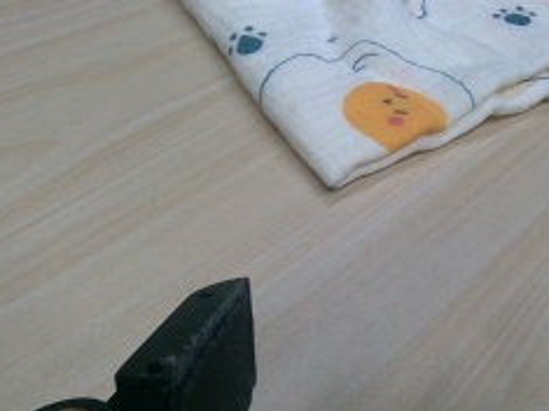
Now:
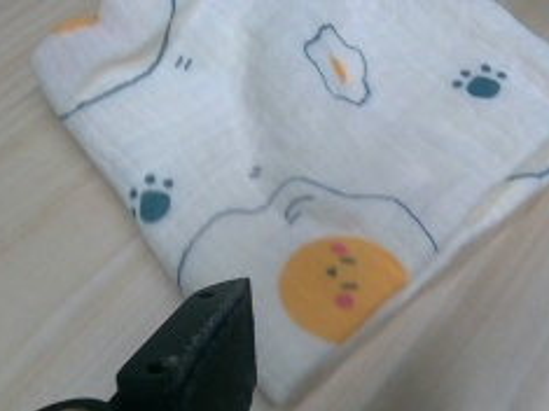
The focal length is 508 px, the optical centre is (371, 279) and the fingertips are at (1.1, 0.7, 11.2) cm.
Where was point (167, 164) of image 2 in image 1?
[263, 23]
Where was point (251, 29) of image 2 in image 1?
out of view
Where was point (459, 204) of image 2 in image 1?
[495, 75]
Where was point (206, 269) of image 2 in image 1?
[286, 83]
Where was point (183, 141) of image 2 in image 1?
[278, 14]
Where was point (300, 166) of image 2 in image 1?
[369, 34]
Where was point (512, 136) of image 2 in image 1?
[539, 48]
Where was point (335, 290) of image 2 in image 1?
[389, 113]
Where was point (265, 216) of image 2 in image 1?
[336, 65]
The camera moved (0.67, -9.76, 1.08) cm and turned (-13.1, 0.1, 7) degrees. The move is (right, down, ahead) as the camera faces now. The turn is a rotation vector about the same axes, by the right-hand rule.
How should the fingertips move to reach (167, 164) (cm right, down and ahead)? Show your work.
Match in image 1: (263, 23)
Lens distortion: small
Without the rotation = (263, 23) rotated by (13.1, -0.1, -7) degrees = (202, -126)
Parallax in y = -126 - 164 = -290 px
Pixels from centre = -126 - 279 = -405 px
Depth = (focal length * move down - pixels from centre * move ahead) / parallax = (508 * (-9.76) - (-405) * 1.08) / (-290) = (-4958.08 - (-437.4)) / (-290) = -4520.68 / (-290) = 15.6 cm
Right of the camera = (x - centre x) * depth / focal length = (167 - 371) * 15.6 / 508 = -6.3 cm
Down from the camera = (y - centre y) * depth / focal length = (164 - 279) * 15.6 / 508 = -3.5 cm
From the fingertips = (right, down, depth) - fingertips = (-6.3, -3.5, 15.6) - (1.1, 0.7, 11.2) = (-7.4, -4.2, 4.4) cm
If I closed now, would that point be between the fingertips? no
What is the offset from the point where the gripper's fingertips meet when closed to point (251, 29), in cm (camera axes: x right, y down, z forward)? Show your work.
Match in image 1: out of view, so can't triangulate
Estimated depth ~ 17.1 cm
Right of the camera = (x - centre x) * depth / focal length = (251 - 371) * 17.1 / 508 = -4.0 cm
Down from the camera = (y - centre y) * depth / focal length = (29 - 279) * 17.1 / 508 = -8.4 cm
From the fingertips = (right, down, depth) - fingertips = (-4.0, -8.4, 17.1) - (1.1, 0.7, 11.2) = (-5.1, -9.1, 5.9) cm
If I closed now, would that point be between the fingertips? no
